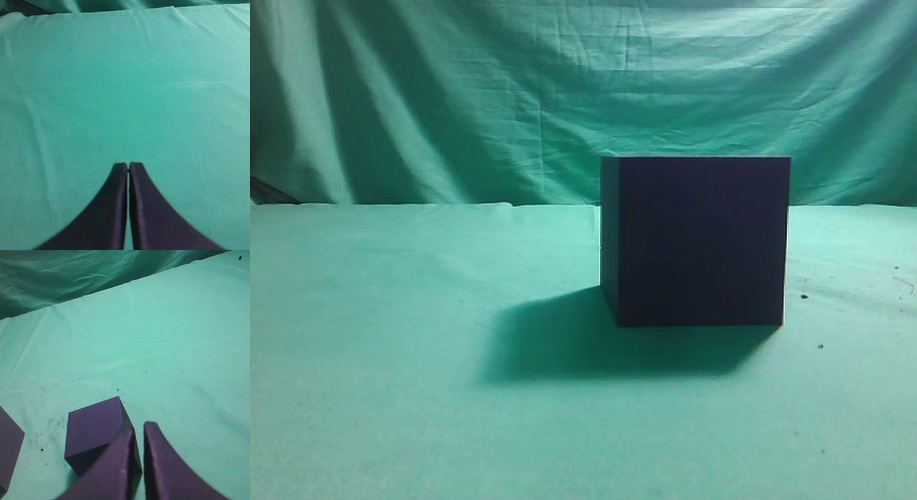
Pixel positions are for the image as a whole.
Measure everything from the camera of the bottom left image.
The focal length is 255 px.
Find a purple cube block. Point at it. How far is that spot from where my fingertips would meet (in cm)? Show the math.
Where the fingertips would meet: at (136, 419), depth ≈ 12.1 cm
Purple cube block: at (95, 430), depth ≈ 22.2 cm
Forward = object depth − fingertip depth = 22.2 − 12.1 = 10.1 cm
Right of the fingertips ≈ -3.6 cm
Down from the fingertips ≈ 3.0 cm
Distance = √(forward² + right² + down²) = √(10.1² + (-3.6)² + 3.0²) = 11.1 cm
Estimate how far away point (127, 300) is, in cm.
57.0
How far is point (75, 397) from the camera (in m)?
0.353
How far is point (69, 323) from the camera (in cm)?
56.9
